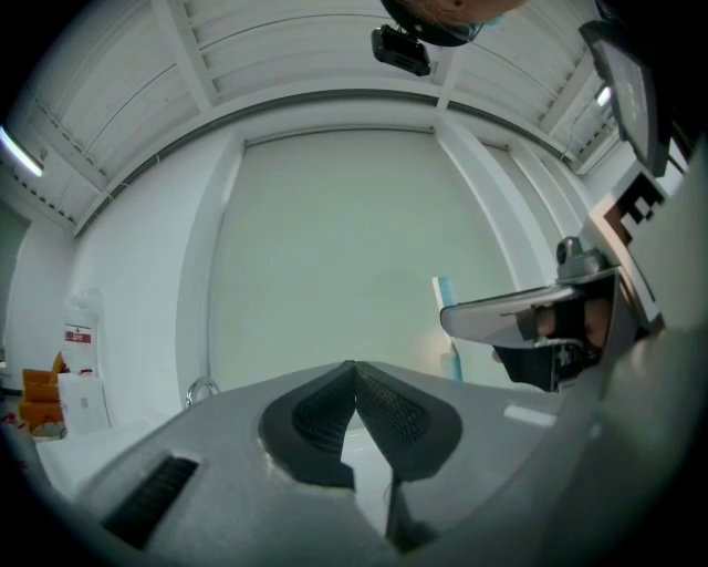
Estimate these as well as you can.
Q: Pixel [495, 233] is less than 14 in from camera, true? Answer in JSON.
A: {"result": false}
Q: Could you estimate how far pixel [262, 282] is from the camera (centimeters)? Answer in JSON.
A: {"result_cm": 66}
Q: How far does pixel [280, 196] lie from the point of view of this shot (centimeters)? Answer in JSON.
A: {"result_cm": 81}
